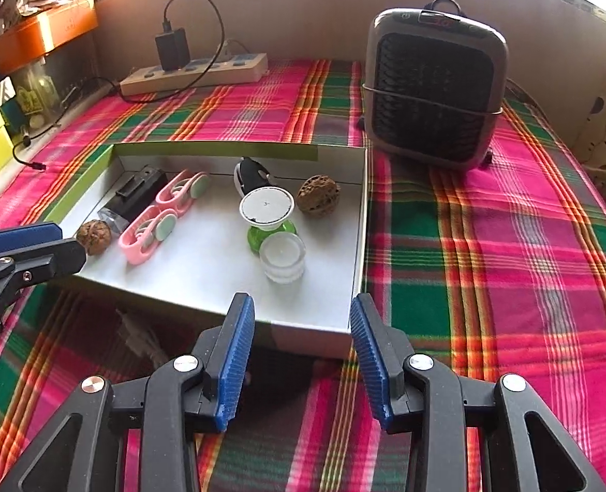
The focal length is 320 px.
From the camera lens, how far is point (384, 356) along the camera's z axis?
0.081 m

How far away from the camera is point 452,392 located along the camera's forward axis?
0.219ft

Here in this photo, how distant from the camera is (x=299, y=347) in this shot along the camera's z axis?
157 mm

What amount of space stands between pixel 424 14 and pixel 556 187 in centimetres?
21.5

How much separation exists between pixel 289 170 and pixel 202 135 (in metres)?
0.132

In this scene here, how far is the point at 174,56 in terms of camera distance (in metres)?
0.418

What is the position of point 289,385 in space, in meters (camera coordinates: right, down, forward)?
(-0.007, 0.073, 0.157)

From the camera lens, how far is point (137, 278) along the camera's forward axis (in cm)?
20.2

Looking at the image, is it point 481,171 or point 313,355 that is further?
point 481,171

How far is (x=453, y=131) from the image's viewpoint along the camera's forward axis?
225 mm

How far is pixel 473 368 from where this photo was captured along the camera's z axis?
0.152 meters

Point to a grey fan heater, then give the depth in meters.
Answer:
(437,82), 0.205 meters

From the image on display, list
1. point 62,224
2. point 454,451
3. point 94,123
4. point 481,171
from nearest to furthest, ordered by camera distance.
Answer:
point 454,451, point 62,224, point 481,171, point 94,123

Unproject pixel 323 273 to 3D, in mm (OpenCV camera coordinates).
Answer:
(13, 18, 199)

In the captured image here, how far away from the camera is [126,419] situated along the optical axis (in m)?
0.065

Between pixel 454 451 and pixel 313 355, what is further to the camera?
pixel 313 355

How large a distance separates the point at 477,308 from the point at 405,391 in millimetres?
131

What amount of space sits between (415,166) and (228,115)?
22.2cm
